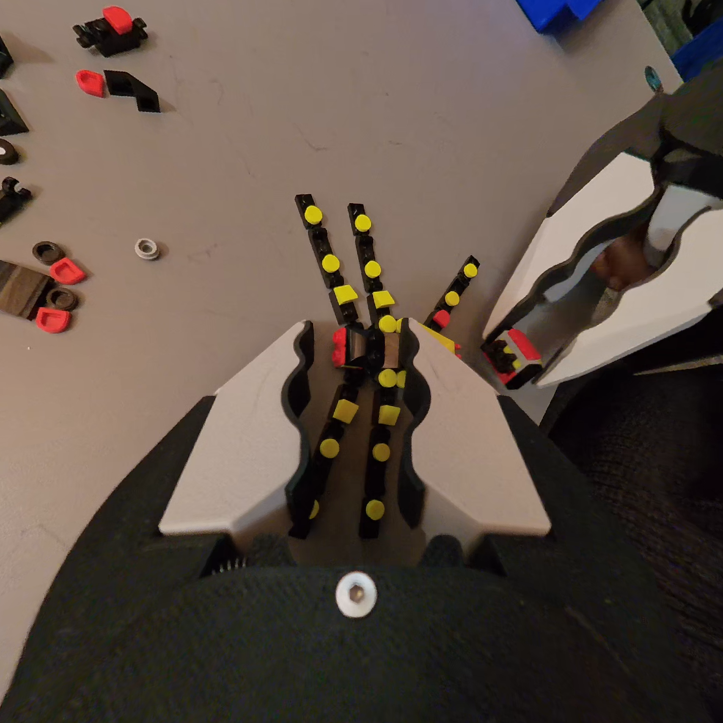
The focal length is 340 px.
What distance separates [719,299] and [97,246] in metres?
0.229

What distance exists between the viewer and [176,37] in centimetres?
15.2

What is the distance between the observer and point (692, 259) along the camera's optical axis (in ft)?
0.434

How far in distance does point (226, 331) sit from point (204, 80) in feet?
0.380

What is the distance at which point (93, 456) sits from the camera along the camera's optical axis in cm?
11.4

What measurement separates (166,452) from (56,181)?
0.383ft

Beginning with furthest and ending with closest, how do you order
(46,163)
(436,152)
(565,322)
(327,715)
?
(565,322) > (436,152) > (46,163) > (327,715)

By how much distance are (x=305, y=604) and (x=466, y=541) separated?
3.2cm

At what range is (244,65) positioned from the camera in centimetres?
16.4

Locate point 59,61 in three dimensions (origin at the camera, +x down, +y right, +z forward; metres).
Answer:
(-0.113, -0.115, 0.130)

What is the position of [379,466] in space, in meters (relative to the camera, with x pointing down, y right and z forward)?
(0.047, 0.008, 0.153)

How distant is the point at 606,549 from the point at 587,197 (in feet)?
0.513

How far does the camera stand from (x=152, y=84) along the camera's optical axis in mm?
144

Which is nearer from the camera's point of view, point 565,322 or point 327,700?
point 327,700

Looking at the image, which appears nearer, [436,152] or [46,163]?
[46,163]

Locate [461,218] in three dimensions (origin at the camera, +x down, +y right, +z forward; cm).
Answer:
(-8.7, 6.1, 21.0)

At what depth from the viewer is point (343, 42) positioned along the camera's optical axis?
0.192 m

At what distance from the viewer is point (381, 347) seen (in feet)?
0.484

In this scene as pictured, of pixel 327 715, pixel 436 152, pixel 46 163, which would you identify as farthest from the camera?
pixel 436 152

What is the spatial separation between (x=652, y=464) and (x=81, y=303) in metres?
0.259

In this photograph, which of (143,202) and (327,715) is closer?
(327,715)

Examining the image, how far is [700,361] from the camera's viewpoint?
0.375 m

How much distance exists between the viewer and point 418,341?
11.9 centimetres
